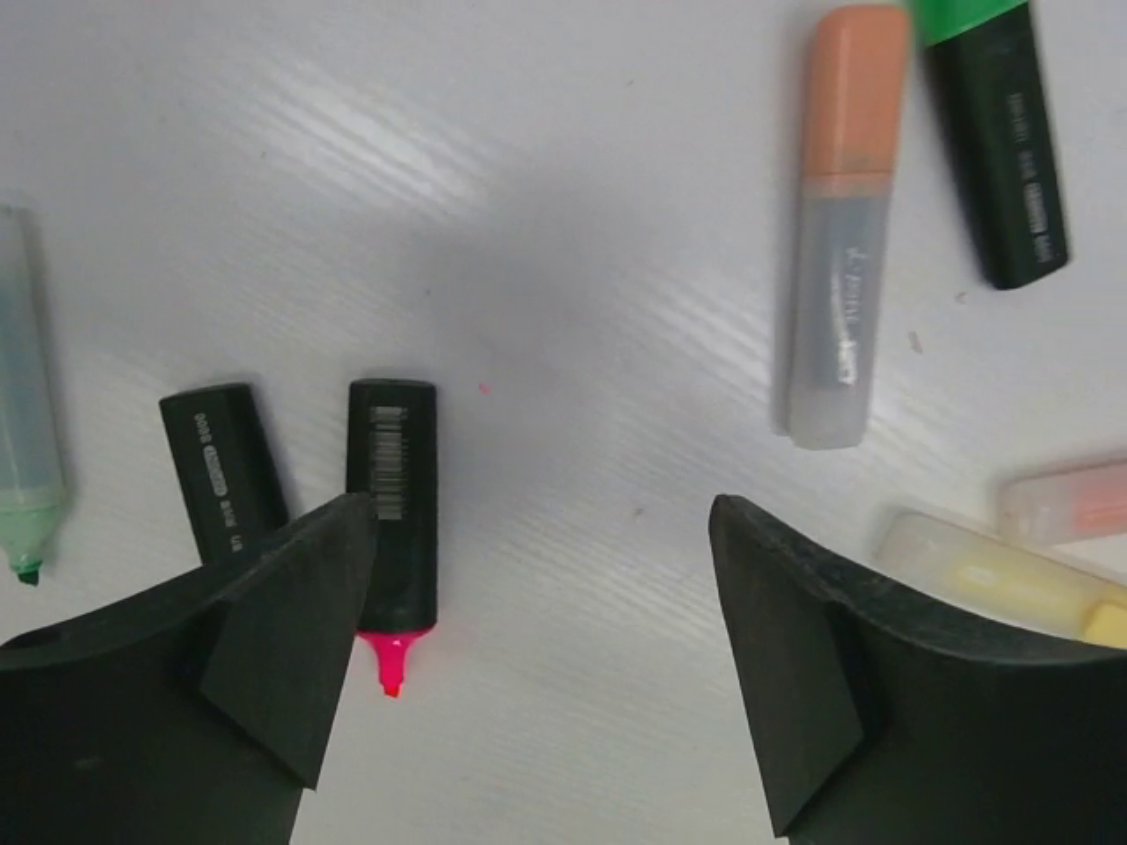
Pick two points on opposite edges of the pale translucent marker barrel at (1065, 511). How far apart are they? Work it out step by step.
Real size ≈ 2.2 cm
Endpoints: (1060, 474), (1070, 540)
Size in the image = sqrt((1070 - 1060)^2 + (540 - 474)^2) = 67 px
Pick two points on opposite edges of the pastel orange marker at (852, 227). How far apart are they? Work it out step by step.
Real size ≈ 2.2 cm
Endpoints: (803, 221), (885, 231)
Size in the image = sqrt((885 - 803)^2 + (231 - 221)^2) = 83 px
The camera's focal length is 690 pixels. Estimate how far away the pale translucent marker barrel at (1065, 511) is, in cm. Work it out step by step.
Distance = focal length * real size / size in the image = 690 * 2.2 / 67 = 22.7 cm
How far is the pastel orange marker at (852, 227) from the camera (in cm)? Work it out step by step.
Distance = focal length * real size / size in the image = 690 * 2.2 / 83 = 18.3 cm
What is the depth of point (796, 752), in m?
0.096
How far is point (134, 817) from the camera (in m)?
0.071
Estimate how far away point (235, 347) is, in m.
0.189
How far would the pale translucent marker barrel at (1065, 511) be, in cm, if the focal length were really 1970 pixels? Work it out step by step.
Distance = focal length * real size / size in the image = 1970 * 2.2 / 67 = 64.7 cm
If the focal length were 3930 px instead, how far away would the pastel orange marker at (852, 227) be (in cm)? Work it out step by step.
Distance = focal length * real size / size in the image = 3930 * 2.2 / 83 = 104.2 cm
